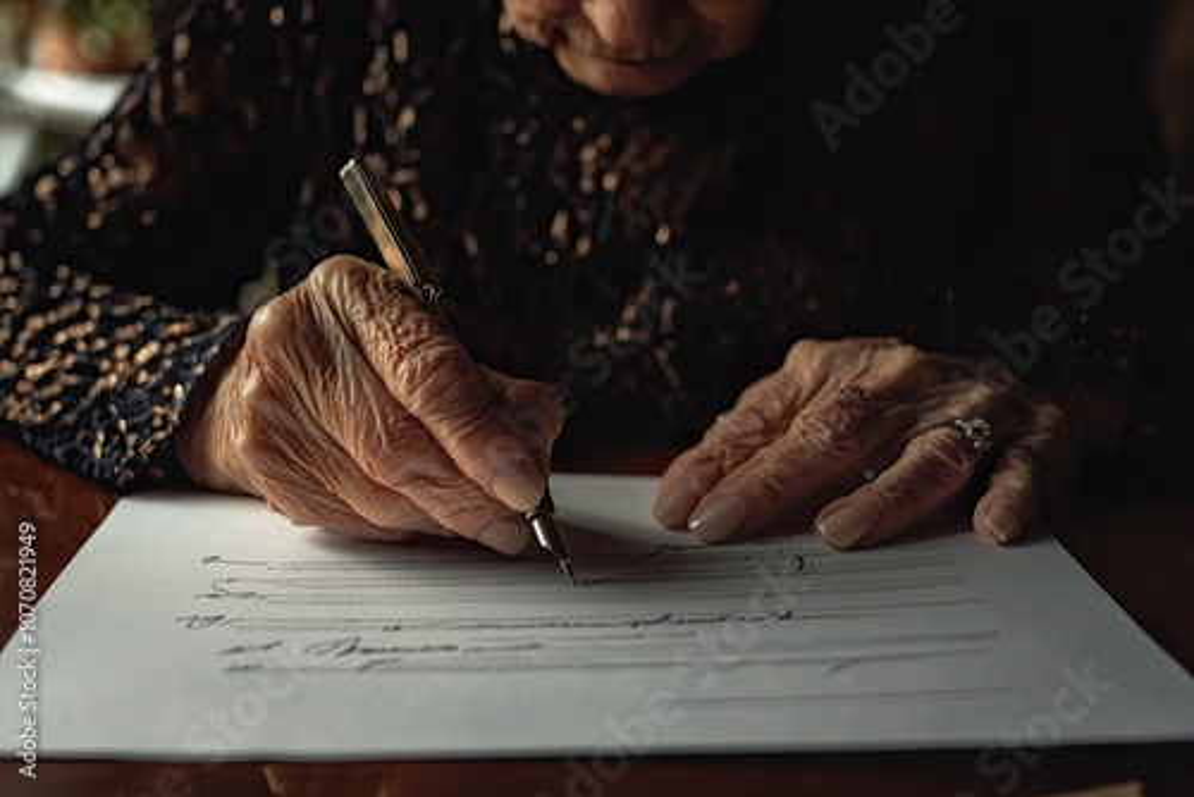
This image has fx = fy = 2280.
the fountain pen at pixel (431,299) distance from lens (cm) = 59.6
